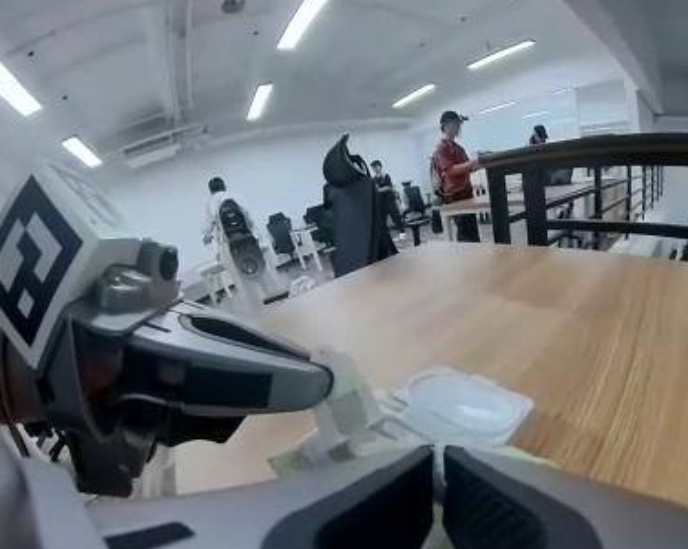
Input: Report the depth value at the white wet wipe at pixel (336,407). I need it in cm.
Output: 15.0
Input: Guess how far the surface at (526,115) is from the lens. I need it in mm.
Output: 3925
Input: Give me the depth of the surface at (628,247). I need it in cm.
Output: 165.3
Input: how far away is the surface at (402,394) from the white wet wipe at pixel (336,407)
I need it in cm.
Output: 5.5
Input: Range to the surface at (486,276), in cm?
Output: 48.9
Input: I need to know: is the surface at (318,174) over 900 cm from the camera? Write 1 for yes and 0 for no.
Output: 0
